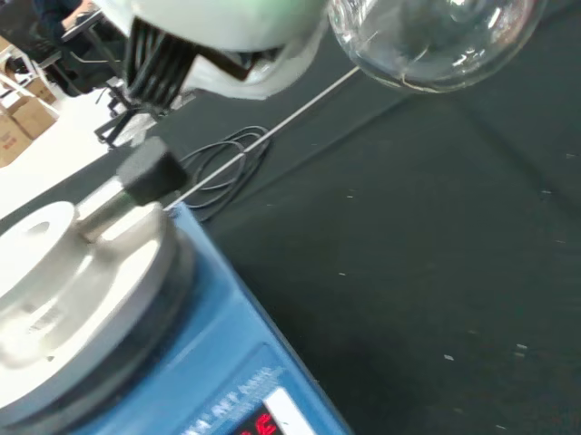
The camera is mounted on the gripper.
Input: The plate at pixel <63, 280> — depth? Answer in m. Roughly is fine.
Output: 0.26 m
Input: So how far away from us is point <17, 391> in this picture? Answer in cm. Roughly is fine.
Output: 24 cm
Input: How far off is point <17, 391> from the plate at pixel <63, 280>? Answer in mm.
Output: 51 mm
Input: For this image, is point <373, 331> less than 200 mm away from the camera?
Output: no
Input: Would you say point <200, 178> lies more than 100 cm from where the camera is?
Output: no
